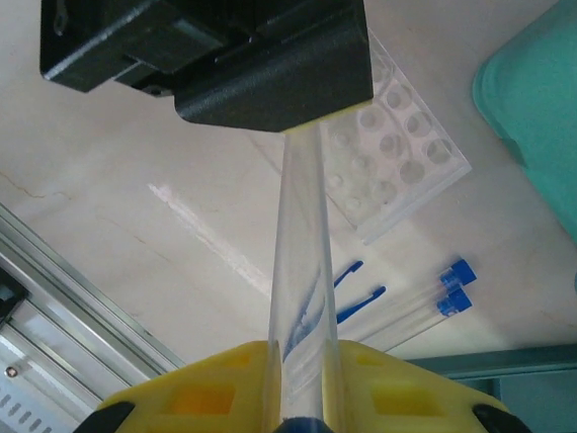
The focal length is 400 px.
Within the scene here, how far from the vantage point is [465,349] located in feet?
0.926

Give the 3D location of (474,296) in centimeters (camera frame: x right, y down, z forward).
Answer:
(12.9, 5.6, 27.2)

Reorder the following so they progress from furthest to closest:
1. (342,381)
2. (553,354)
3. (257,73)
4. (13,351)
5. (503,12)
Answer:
(13,351) > (553,354) > (503,12) > (257,73) > (342,381)

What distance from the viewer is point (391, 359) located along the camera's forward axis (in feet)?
0.258

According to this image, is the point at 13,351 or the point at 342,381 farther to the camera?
the point at 13,351

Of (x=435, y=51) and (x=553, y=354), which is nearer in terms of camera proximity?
(x=435, y=51)

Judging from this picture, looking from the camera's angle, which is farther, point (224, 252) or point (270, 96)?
point (224, 252)

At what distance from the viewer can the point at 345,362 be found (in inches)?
3.04

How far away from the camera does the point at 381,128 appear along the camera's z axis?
251 mm

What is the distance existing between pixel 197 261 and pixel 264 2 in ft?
0.732

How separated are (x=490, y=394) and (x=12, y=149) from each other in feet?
1.252

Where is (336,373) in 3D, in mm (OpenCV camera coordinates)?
(9, 29, 73)

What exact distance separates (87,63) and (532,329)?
30.7 centimetres

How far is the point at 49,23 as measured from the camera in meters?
0.088

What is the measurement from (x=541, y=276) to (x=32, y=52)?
37.3 cm

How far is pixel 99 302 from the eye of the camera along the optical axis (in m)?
0.306

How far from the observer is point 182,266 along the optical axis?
0.291m

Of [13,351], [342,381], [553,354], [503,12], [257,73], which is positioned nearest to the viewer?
[342,381]

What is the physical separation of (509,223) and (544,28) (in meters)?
0.127

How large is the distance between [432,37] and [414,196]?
0.321ft

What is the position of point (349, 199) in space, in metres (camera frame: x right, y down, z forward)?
(0.041, -0.011, 0.266)

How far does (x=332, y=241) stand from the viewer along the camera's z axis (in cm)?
27.4

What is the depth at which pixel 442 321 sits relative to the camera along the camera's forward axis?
0.278 metres
